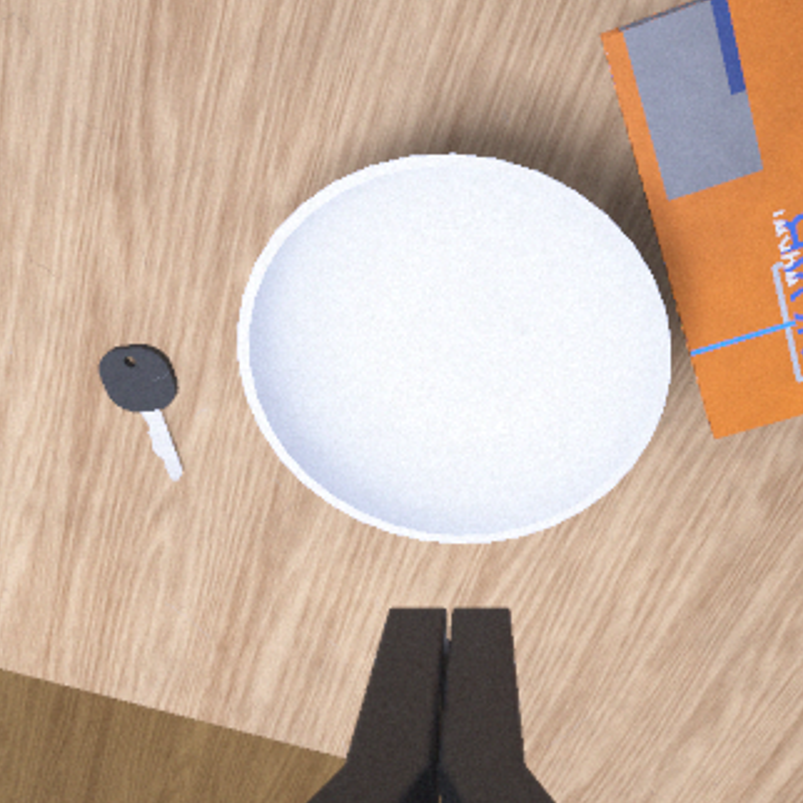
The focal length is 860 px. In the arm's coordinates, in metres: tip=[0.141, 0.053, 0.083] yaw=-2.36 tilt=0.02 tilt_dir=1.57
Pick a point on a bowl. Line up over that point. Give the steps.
Bowl: at (455, 347)
Spot straight below the gripper: (487, 301)
Offset right in the picture ≈ -0.011 m
Offset up in the picture ≈ -0.016 m
Picture right, in the arm's axes = (cos(yaw), sin(yaw)) = (cos(-2.36), sin(-2.36)) = (-0.710, -0.704)
Picture up, in the arm's axes = (-sin(yaw), cos(yaw)) = (0.704, -0.710)
Move = offset right · picture right + offset up · picture up = -0.011 · (-0.710, -0.704) + (-0.016) · (0.704, -0.710) = (-0.003, 0.019) m
Goal = tip + move = (0.141, 0.053) + (-0.003, 0.019) = (0.138, 0.072) m
Length of the move = √((-0.003)² + 0.019²) = 0.019 m
Already lined up (within 0.02 m)? 0.019 < 0.02, so yes
